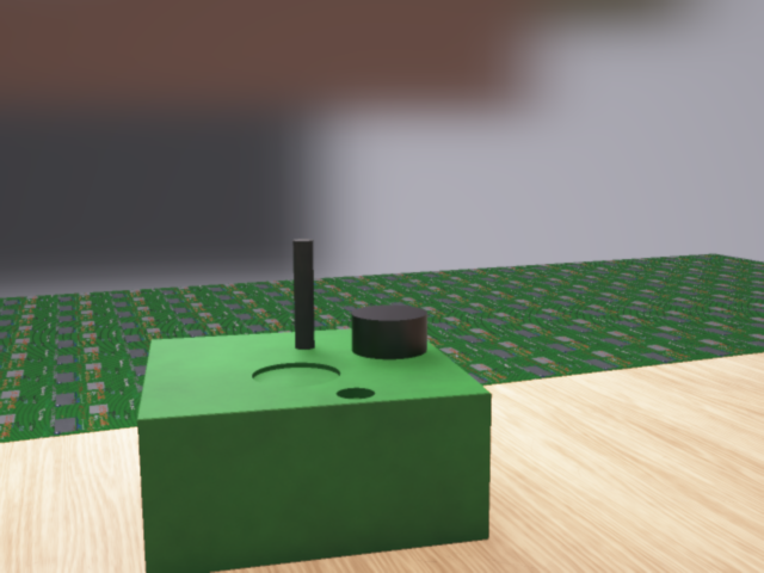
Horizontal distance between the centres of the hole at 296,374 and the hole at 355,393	48 millimeters
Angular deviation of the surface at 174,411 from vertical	89 degrees
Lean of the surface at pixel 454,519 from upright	0 degrees
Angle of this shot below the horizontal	10 degrees
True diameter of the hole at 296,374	48 millimeters
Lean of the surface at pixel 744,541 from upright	90 degrees
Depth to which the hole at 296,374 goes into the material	3 millimeters
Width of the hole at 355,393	20 millimeters
